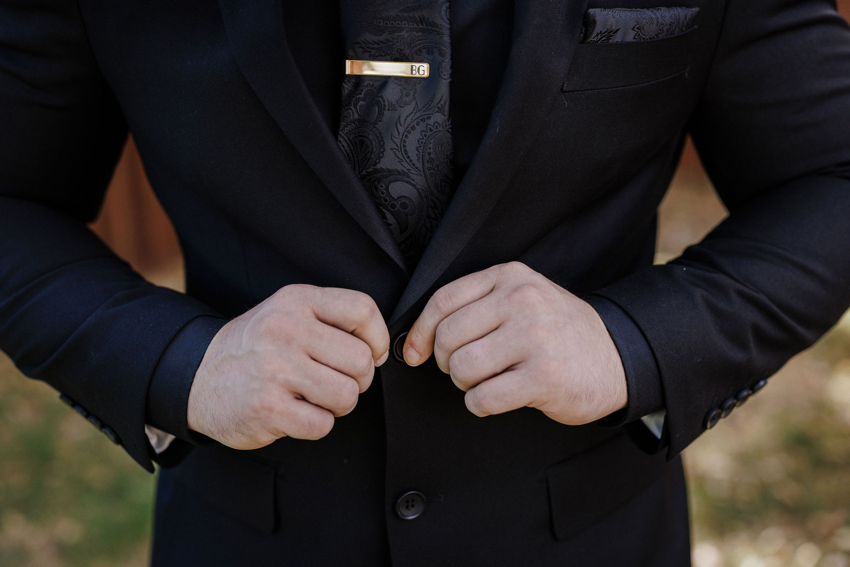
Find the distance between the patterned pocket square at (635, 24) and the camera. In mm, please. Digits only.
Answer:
686
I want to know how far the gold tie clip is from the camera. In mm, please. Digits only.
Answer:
678
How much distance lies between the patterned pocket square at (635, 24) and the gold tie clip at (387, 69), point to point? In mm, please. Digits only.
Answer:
175
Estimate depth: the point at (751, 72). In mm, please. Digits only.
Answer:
738
